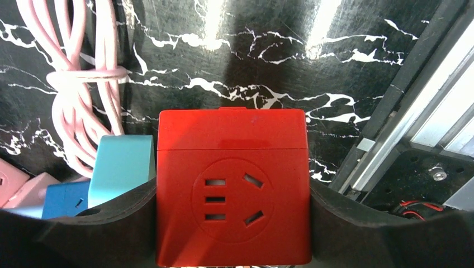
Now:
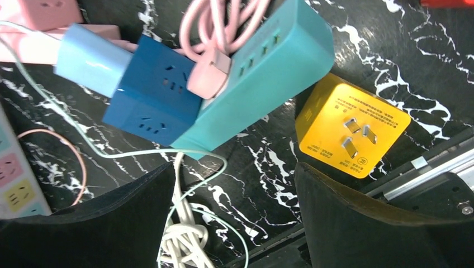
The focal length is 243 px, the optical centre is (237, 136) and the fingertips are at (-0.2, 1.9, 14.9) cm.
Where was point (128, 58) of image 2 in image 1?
[42, 209]
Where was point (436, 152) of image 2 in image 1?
[376, 128]
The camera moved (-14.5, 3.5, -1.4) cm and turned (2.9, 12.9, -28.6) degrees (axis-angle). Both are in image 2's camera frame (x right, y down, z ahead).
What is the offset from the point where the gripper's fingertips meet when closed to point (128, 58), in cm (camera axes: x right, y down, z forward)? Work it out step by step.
In image 1: (42, 209)
Lens distortion: small
Corrected for the turn = (42, 209) rotated by (-2.9, -12.9, 28.6) degrees = (-90, 96)
Shift in x = -90 - 128 = -218 px
Pixels from centre = -90 - 237 = -327 px
Depth = (focal length * move right - pixels from centre * move ahead) / shift = (243 * (-14.5) - (-327) * (-1.4)) / (-218) = (-3523.5 - 457.8) / (-218) = -3981.3 / (-218) = 18.3 cm
Right of the camera = (x - centre x) * depth / focal length = (128 - 237) * 18.3 / 243 = -8.2 cm
Down from the camera = (y - centre y) * depth / focal length = (58 - 136) * 18.3 / 243 = -5.9 cm
Offset = (right, down, depth) - fingertips = (-8.2, -5.9, 18.3) - (-0.2, 1.9, 14.9) = (-8.0, -7.8, 3.4) cm
If I closed now, would that point be between the fingertips? no
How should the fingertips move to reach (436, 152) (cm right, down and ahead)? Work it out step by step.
In image 1: (376, 128)
Lens distortion: small
Corrected for the turn = (376, 128) rotated by (-2.9, -12.9, 28.6) degrees = (299, 189)
Shift in x = 299 - 436 = -137 px
Pixels from centre = 299 - 237 = 62 px
Depth = (focal length * move right - pixels from centre * move ahead) / shift = (243 * (-14.5) - 62 * (-1.4)) / (-137) = (-3523.5 - (-86.8)) / (-137) = -3436.7 / (-137) = 25.1 cm
Right of the camera ~ 20.9 cm
Down from the camera ~ 1.7 cm
Offset = (right, down, depth) - fingertips = (20.9, 1.7, 25.1) - (-0.2, 1.9, 14.9) = (21.1, -0.2, 10.2) cm
If I closed now, would that point be between the fingertips? no
